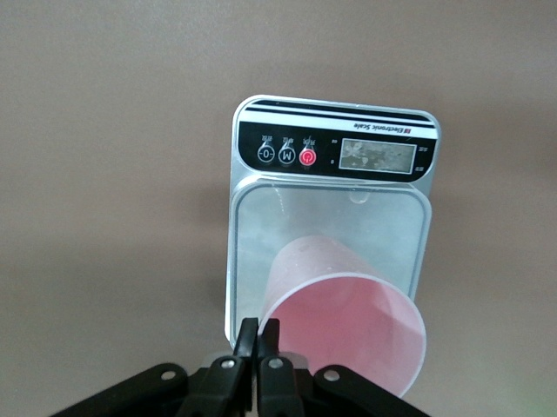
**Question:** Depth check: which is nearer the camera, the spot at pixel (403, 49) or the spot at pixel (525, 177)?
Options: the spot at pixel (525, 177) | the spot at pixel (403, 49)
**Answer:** the spot at pixel (403, 49)

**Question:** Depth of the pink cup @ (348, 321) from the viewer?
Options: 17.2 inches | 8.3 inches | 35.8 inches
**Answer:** 8.3 inches

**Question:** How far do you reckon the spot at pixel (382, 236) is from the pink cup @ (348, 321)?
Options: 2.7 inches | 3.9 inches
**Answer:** 2.7 inches

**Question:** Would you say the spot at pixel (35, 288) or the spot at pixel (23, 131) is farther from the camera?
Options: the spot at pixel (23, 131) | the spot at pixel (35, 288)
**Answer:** the spot at pixel (35, 288)

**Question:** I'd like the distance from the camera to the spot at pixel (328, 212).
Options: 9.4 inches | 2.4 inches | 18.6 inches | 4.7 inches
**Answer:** 9.4 inches

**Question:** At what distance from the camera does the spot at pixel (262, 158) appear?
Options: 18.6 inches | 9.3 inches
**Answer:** 9.3 inches

